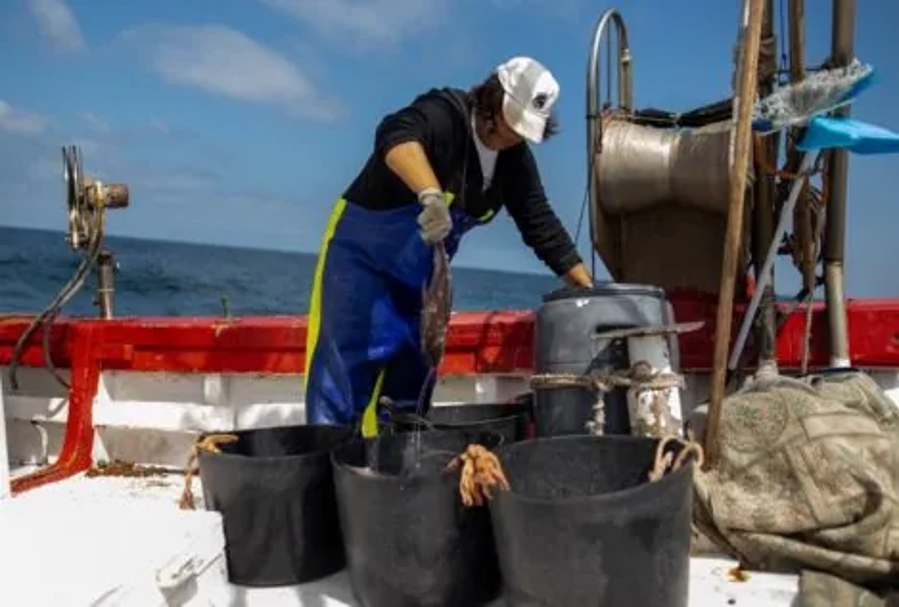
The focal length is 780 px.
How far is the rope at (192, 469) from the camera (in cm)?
239.4
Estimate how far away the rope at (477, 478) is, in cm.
190.7
